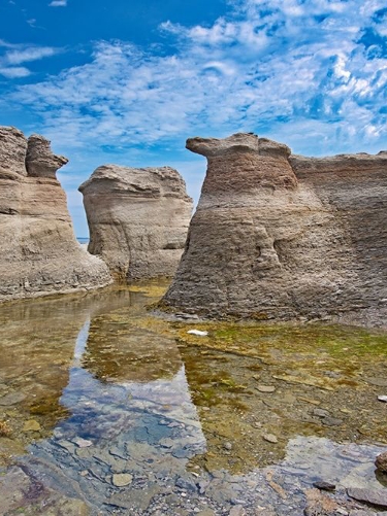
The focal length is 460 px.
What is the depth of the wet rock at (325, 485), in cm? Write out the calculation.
Endpoints: (312, 483), (336, 487)
True size ≈ 23.3 cm
Size in pixels = sqrt((336 - 312)^2 + (487 - 483)^2) = 24 px
Distance from the camera = focal length * true size / size in pixels = 460 * 23.3 / 24 = 446.6 cm
